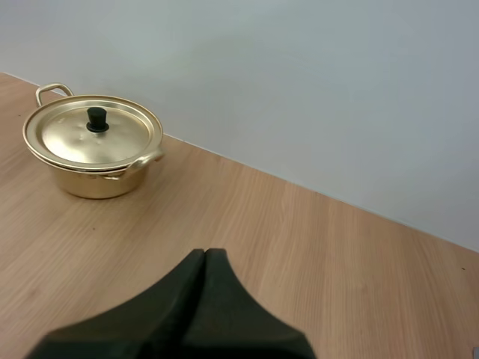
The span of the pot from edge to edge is 0.174 m.
